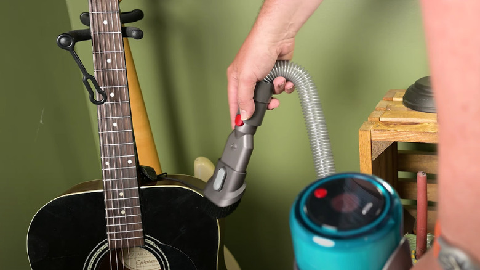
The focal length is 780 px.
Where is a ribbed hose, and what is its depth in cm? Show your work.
Pixel: (309, 114)
Opposite edges: (288, 61), (332, 173)
Apparent size = sqrt((332 - 288)^2 + (173 - 61)^2) = 120 px
True size ≈ 24.2 cm
Depth = focal length * true size / apparent size = 780 * 24.2 / 120 = 157.3 cm
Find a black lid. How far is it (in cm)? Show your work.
Pixel: (344, 204)
Opposite edges: (303, 208), (384, 200)
Apparent size = sqrt((384 - 303)^2 + (208 - 200)^2) = 81 px
True size ≈ 10.9 cm
Depth = focal length * true size / apparent size = 780 * 10.9 / 81 = 105.0 cm
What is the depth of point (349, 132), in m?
2.16
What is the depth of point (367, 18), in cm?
201.6
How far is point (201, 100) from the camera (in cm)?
232.6
